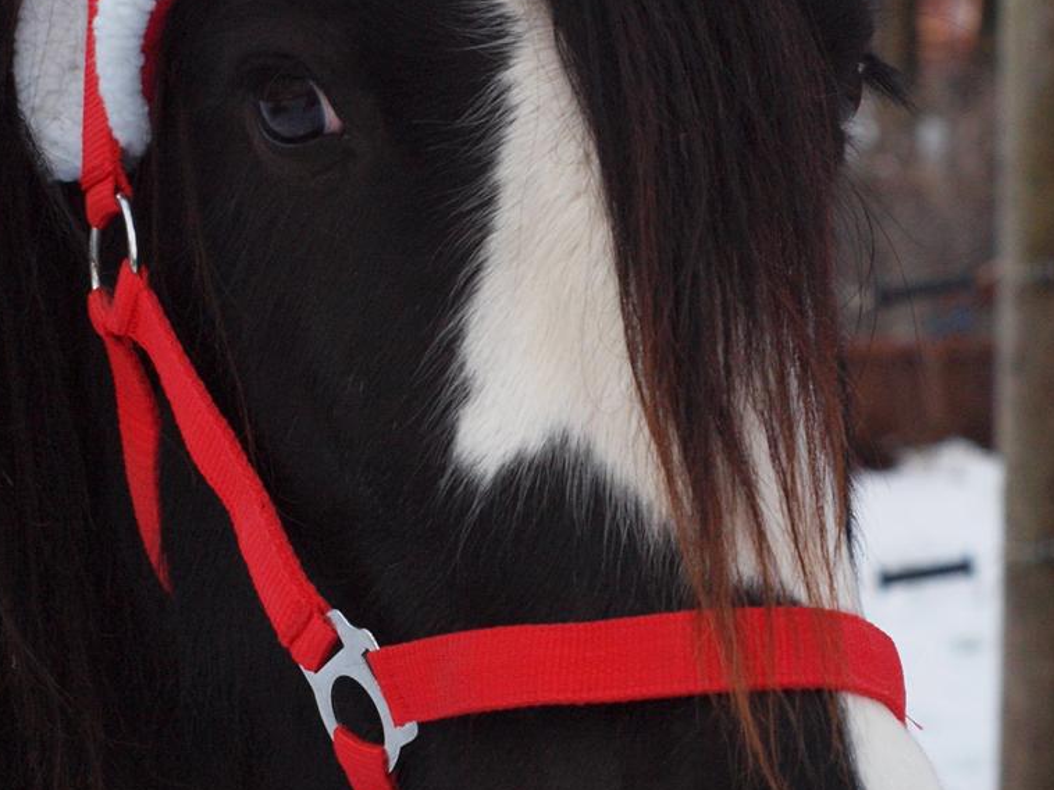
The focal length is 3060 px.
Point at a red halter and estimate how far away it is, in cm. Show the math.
Position in the image: (448, 655)
Edge pixels: (92, 317), (898, 716)
Apparent span = sqrt((898 - 92)**2 + (716 - 317)**2) = 899 px
Real span ~ 33.5 cm
Depth = focal length * real span / apparent span = 3060 * 33.5 / 899 = 114.0 cm
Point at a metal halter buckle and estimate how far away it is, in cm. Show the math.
Position in the image: (363, 679)
Edge pixels: (326, 612), (398, 764)
Apparent span = sqrt((398 - 326)**2 + (764 - 612)**2) = 168 px
Real span ~ 6.4 cm
Depth = focal length * real span / apparent span = 3060 * 6.4 / 168 = 116.6 cm
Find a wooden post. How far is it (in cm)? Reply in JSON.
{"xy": [1042, 130], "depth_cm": 301.1}
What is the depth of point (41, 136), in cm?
126.1
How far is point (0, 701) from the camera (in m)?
1.261
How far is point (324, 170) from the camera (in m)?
1.159
